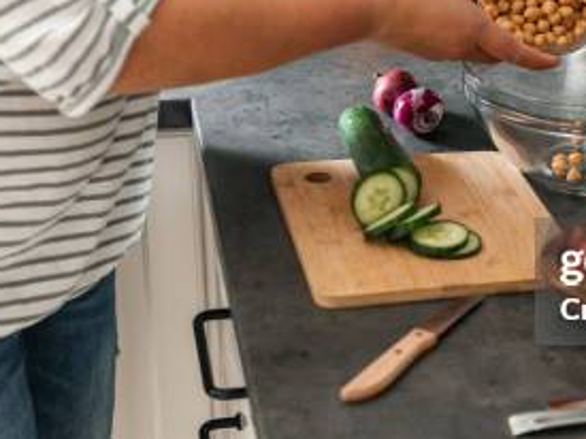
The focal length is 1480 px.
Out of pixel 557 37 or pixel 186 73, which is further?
pixel 557 37

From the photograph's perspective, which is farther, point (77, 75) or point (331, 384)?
point (331, 384)

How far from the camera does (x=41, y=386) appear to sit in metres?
1.24

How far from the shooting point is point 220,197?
1347mm

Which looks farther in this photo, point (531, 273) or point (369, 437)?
point (531, 273)

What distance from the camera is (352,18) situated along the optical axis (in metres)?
1.03

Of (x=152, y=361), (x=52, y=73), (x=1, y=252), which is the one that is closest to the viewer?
(x=52, y=73)

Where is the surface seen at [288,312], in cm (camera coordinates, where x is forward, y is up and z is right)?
(115, -7, 0)

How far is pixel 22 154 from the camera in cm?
99

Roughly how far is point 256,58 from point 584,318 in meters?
0.32

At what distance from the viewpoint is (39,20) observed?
0.84 m

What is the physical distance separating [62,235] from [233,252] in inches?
8.9

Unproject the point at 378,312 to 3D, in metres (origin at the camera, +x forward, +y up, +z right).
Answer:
(1.15, -0.07, 0.07)

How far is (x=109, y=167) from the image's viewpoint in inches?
42.5

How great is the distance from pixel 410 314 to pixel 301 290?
3.7 inches

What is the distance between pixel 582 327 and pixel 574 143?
30 cm

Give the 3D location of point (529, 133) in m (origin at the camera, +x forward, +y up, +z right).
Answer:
(1.34, 0.08, 0.22)

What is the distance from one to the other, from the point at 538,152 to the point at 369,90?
0.28 metres

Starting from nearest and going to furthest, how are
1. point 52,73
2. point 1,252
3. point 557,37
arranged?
point 52,73, point 1,252, point 557,37

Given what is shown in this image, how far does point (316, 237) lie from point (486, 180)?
20 cm

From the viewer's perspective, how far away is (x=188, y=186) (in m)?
1.56

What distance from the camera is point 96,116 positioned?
3.33 ft

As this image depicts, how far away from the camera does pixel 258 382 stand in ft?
3.48
